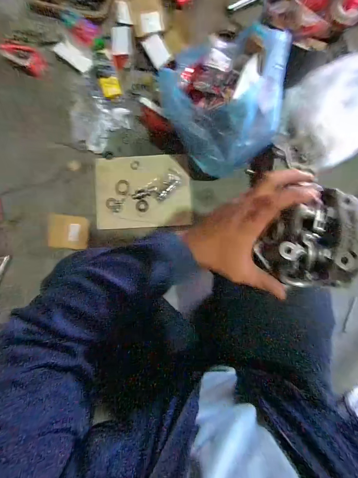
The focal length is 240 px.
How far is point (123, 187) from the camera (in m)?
0.744
